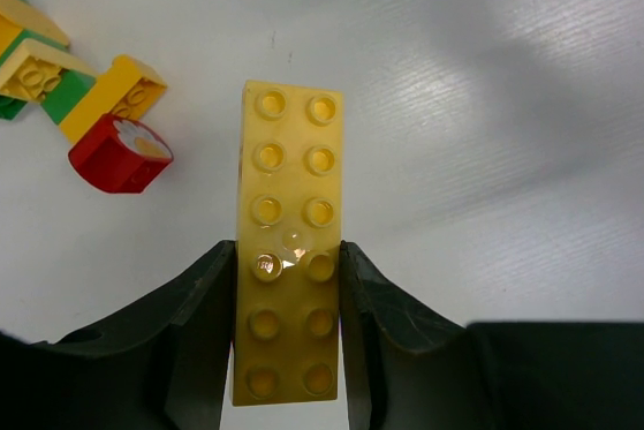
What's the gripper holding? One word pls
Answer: Brick
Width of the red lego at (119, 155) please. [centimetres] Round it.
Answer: 5
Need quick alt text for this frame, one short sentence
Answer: A black gripper holds a long yellow toy brick above a pale surface, with colourful blocks in the upper left.
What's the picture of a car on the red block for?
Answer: The red block doesn't show a car; it has a white flower-like design on it.
